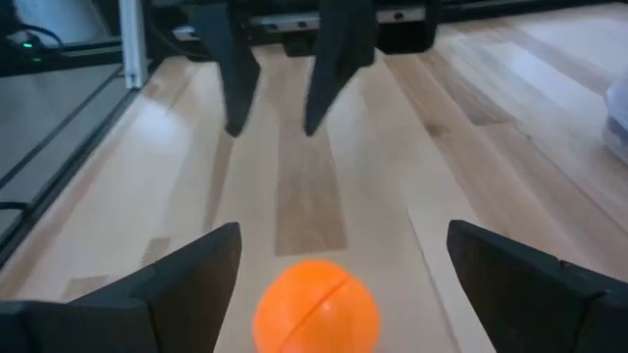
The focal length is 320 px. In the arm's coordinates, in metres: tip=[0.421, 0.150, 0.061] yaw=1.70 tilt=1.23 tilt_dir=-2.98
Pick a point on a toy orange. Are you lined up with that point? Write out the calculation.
Toy orange: at (317, 315)
Spot straight below the gripper: (347, 281)
Error right in the picture: about -0.012 m
Error up in the picture: about -0.015 m
Picture right, in the arm's axes = (cos(yaw), sin(yaw)) = (cos(1.70), sin(1.70)) = (-0.129, 0.992)
Picture up, in the arm's axes = (-sin(yaw), cos(yaw)) = (-0.992, -0.129)
Move = error right * picture right + error up * picture up = -0.012 * (-0.129, 0.992) + (-0.015) * (-0.992, -0.129) = (0.016, -0.010) m
New position = tip + move = (0.421, 0.150) + (0.016, -0.010) = (0.437, 0.140) m
Distance to move = sqrt(0.016^2 + (-0.010)^2) = 0.019 m
Lined up (within 0.02 m)? 0.019 < 0.02, so yes
